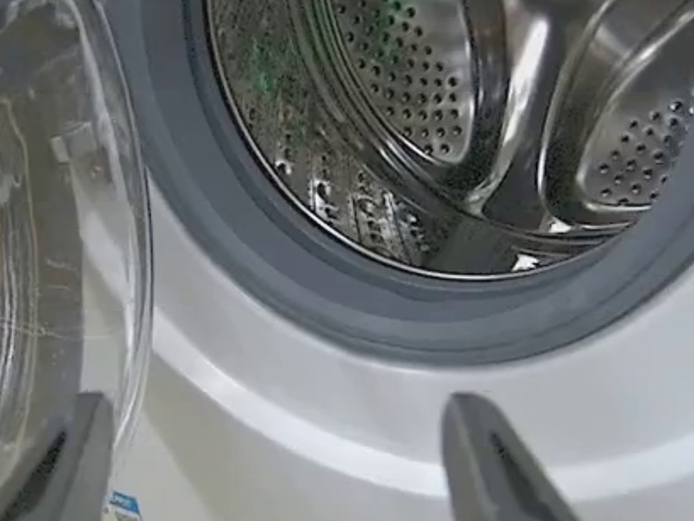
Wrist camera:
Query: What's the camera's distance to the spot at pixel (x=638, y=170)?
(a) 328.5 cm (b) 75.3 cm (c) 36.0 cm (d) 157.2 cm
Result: (b)
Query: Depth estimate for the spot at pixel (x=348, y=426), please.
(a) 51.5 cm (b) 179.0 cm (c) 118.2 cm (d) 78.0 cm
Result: (a)
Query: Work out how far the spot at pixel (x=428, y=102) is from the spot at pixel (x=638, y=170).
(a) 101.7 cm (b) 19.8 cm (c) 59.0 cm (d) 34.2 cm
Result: (b)
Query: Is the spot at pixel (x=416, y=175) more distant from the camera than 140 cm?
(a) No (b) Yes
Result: (a)
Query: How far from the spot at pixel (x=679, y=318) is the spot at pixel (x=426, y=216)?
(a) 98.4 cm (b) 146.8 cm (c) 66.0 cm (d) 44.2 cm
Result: (d)
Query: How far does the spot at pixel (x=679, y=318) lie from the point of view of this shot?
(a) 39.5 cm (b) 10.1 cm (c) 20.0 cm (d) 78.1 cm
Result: (a)
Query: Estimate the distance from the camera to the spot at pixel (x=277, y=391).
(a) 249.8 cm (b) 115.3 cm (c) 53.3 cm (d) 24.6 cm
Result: (c)
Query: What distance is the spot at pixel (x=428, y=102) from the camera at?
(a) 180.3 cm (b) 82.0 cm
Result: (b)
